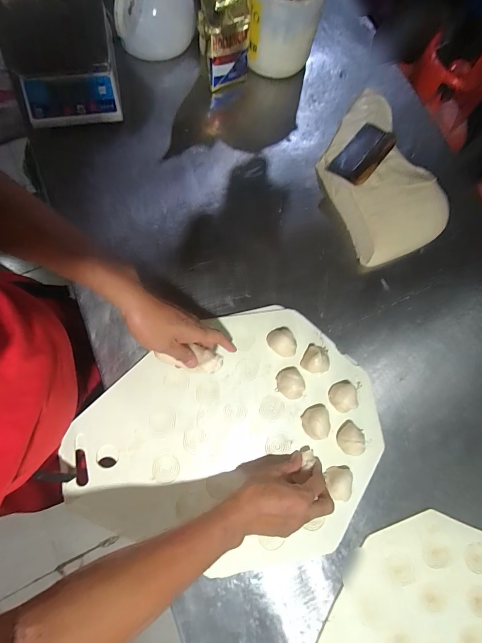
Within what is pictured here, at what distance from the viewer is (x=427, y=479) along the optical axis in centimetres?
52.4

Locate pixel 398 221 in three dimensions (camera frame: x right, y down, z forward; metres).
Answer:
(0.302, -0.193, 0.582)

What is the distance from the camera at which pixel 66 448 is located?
1.606ft

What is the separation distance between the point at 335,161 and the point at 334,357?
39.6 cm

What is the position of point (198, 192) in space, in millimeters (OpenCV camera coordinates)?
(-90, -272, 637)

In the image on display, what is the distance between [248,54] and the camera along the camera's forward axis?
0.648m

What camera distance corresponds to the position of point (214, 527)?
0.380 metres

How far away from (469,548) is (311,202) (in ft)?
2.219

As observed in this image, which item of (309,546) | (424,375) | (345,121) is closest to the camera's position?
(309,546)

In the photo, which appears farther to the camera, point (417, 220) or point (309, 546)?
point (417, 220)

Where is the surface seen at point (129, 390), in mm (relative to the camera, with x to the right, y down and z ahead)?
(-188, 116, 509)

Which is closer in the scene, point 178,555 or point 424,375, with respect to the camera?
point 178,555

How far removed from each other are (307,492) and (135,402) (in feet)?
0.990

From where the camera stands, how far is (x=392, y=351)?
1.855 ft

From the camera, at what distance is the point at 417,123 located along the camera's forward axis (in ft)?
2.519

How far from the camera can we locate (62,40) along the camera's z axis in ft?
2.361

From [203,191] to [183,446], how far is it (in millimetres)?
497

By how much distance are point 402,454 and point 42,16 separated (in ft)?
3.886

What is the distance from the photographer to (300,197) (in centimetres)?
63.4

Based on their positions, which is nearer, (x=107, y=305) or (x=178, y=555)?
(x=178, y=555)

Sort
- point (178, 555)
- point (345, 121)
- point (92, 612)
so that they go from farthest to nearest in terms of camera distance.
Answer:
point (345, 121) > point (178, 555) > point (92, 612)

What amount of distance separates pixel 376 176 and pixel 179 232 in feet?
1.341

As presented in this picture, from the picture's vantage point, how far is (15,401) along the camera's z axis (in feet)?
0.977
